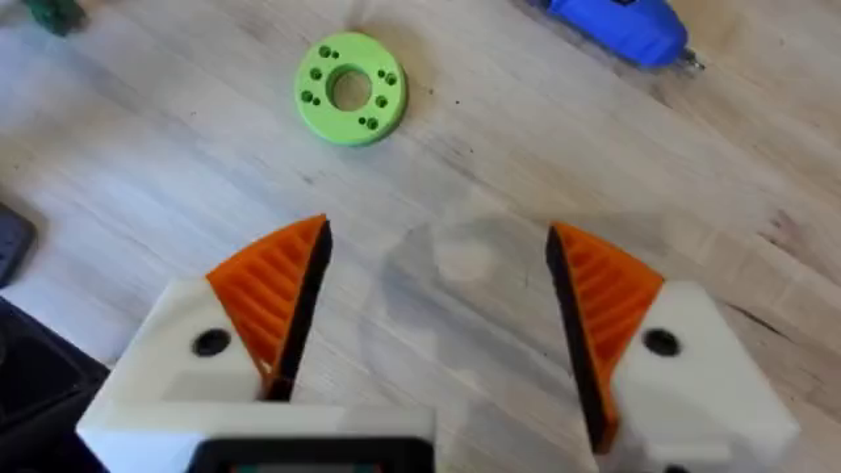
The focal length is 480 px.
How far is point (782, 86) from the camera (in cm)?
38.6
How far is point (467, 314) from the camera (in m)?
0.41
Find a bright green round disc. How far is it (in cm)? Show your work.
Pixel: (348, 51)
Edges: (350, 33), (350, 145)
Apparent span = 145 - 33 = 112 px
Physical span ≈ 8.9 cm
Distance from the camera = focal length × physical span / apparent span = 480 × 8.9 / 112 = 38.1 cm
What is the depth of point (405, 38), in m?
0.40
